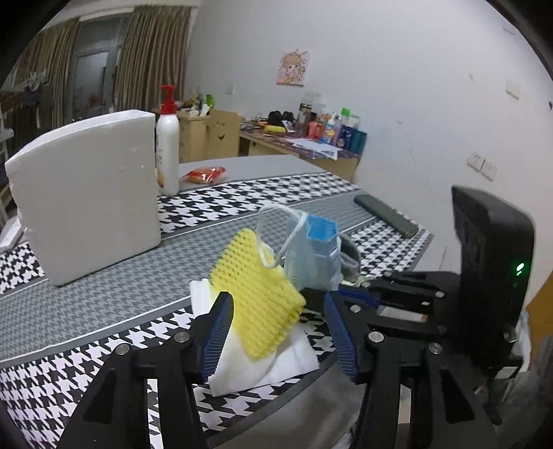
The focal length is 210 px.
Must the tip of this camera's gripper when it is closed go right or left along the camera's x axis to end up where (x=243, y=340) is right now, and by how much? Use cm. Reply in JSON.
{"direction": "left", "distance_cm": 2.8}

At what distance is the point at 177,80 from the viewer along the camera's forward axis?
2.512m

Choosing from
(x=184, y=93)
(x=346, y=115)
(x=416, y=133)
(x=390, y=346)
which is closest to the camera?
(x=390, y=346)

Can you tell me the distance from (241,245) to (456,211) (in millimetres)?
183

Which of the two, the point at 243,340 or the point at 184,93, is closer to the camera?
the point at 243,340

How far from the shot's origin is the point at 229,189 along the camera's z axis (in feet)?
1.324

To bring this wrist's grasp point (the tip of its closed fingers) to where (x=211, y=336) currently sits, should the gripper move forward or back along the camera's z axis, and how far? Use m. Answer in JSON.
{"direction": "back", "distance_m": 0.054}

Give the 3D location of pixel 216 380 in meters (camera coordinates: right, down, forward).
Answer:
(-0.048, 0.109, 0.135)

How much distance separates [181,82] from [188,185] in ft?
11.965

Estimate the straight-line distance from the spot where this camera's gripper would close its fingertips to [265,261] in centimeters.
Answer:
4.6

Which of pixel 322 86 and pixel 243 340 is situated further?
pixel 322 86

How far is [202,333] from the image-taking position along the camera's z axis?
0.253 ft

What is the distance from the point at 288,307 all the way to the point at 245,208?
23.8 centimetres

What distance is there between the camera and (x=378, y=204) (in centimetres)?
46.6

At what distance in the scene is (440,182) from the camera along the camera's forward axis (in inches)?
33.64

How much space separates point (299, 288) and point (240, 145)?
114.9 centimetres

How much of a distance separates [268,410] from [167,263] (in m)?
0.189

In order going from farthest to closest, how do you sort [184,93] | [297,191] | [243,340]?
[184,93] > [297,191] > [243,340]

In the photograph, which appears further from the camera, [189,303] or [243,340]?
[189,303]

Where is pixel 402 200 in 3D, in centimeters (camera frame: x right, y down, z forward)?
(71.6, -22.8, 105.8)

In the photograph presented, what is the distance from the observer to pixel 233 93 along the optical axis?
5.949ft

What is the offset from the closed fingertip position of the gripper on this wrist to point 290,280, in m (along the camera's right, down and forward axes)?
(0.010, -0.004, 0.031)

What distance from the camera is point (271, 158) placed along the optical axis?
63.9cm

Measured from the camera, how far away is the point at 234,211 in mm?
340

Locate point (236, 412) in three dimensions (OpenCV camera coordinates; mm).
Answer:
(-31, 128, 118)

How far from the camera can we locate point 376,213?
16.98 inches

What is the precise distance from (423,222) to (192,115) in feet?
6.566
